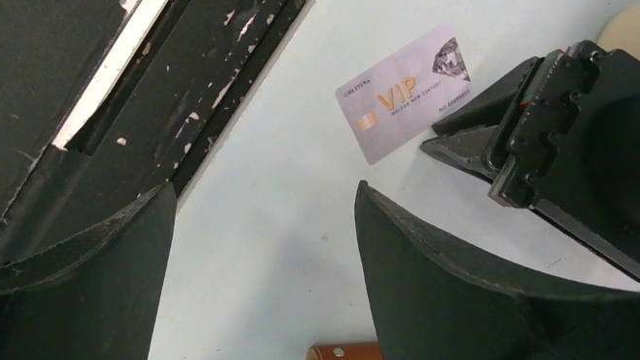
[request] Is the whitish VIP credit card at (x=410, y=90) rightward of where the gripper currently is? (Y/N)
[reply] Y.
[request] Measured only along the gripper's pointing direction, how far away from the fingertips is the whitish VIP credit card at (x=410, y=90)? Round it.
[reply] Around 0.11 meters.
